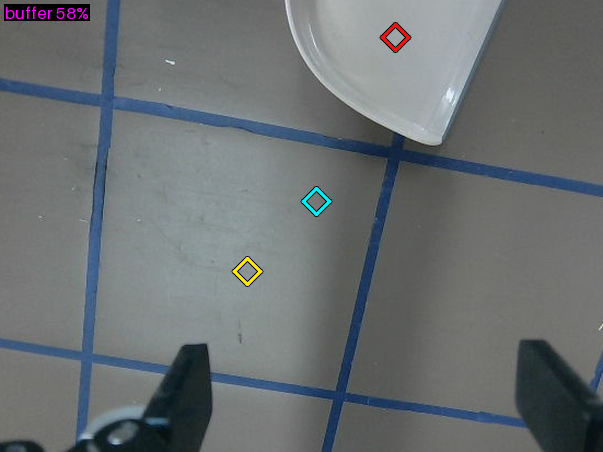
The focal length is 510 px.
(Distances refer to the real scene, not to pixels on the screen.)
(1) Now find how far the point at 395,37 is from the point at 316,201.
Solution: 14.6 centimetres.
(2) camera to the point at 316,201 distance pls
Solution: 43.6 centimetres.
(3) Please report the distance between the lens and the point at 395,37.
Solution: 39.3 centimetres.
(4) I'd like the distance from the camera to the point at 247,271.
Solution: 45.5 centimetres.
